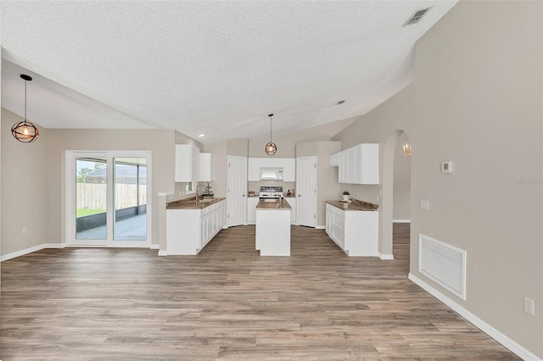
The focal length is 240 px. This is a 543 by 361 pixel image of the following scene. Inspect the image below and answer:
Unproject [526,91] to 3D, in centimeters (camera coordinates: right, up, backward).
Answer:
(214, 75, -204)

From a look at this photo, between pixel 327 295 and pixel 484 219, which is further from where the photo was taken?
pixel 327 295

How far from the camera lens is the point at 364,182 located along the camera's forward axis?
500cm

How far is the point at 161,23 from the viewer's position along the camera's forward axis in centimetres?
205

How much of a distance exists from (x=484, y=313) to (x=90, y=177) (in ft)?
22.8

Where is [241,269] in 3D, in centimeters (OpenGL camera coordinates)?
(-50, -148, -401)

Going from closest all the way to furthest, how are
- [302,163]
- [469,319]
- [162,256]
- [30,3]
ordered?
[30,3] → [469,319] → [162,256] → [302,163]

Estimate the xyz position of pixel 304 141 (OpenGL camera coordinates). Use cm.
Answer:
(114, 137, -843)

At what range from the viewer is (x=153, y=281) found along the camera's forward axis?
3.53 meters

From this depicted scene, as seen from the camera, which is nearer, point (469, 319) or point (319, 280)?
point (469, 319)

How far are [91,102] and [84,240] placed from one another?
3109 millimetres

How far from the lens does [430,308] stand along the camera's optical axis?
9.18 ft

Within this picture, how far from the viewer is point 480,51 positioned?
2.45 m

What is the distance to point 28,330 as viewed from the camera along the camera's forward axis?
2.38 m

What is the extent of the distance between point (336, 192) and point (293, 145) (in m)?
2.23

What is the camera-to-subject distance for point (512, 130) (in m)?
2.14

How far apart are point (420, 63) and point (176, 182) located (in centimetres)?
489

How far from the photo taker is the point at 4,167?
4340 mm

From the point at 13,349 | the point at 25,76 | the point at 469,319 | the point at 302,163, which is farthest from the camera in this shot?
the point at 302,163

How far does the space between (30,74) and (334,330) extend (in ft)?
15.7

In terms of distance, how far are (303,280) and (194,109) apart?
324 cm

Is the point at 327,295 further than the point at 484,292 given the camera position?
Yes

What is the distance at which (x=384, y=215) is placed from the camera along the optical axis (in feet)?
15.3
